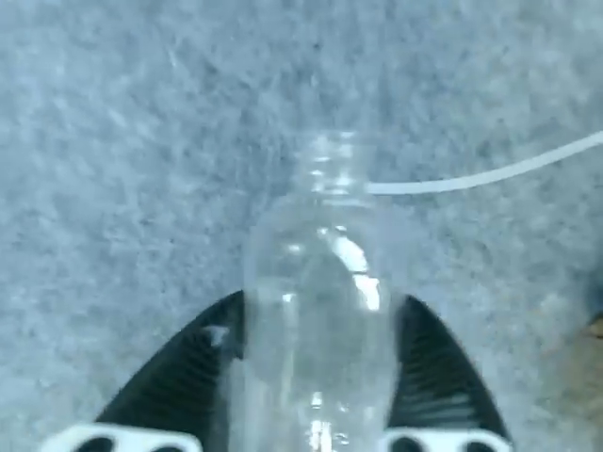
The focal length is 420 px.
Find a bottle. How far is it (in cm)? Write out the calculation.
Pixel: (321, 377)
Edges: (244, 291), (389, 293)
Apparent span = √((389 - 244)² + (293 - 291)²) = 145 px
True span ≈ 4.2 cm
Distance from the camera = focal length · true span / apparent span = 420 · 4.2 / 145 = 12.2 cm
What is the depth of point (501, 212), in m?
0.12
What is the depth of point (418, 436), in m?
0.08
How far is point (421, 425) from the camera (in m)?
0.08
